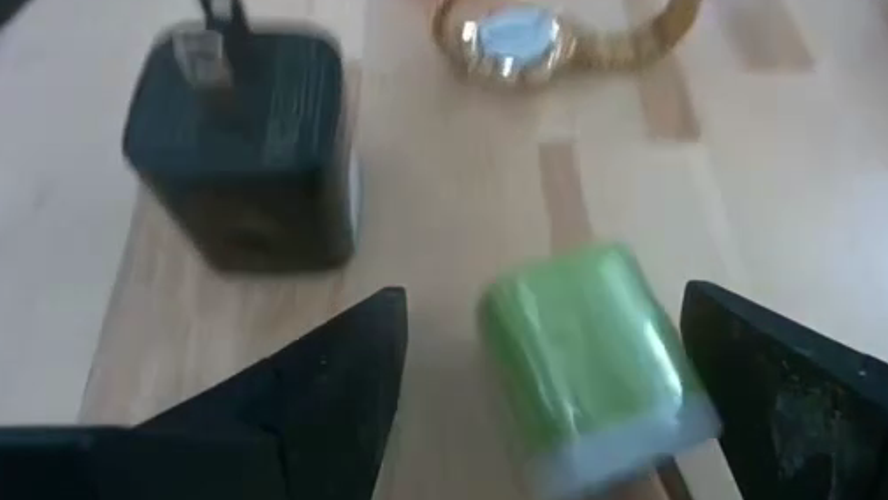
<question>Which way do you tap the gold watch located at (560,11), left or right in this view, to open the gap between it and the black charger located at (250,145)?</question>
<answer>right</answer>
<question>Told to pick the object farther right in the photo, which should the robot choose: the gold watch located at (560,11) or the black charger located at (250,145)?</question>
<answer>the gold watch</answer>
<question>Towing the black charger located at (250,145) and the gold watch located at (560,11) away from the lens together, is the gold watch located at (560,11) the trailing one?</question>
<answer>no</answer>
